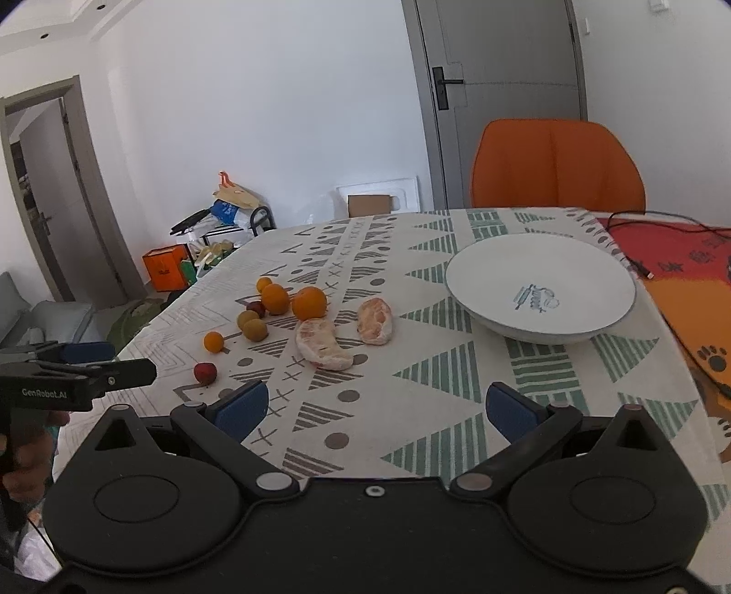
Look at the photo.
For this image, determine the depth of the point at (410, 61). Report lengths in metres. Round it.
1.42 metres
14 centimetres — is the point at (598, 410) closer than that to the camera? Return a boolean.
False
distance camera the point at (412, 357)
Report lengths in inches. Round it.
12 inches
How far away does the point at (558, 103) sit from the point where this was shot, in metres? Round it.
1.35 metres
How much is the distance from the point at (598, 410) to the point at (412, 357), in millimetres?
174 millimetres
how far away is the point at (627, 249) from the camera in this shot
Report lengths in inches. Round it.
16 inches
